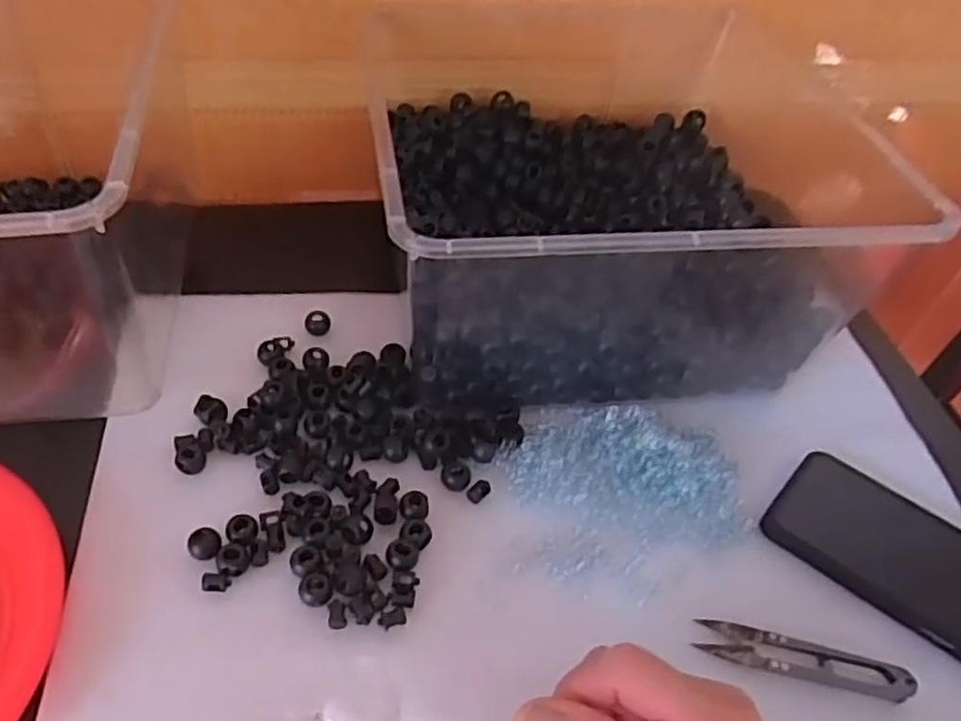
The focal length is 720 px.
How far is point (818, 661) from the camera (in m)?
0.36
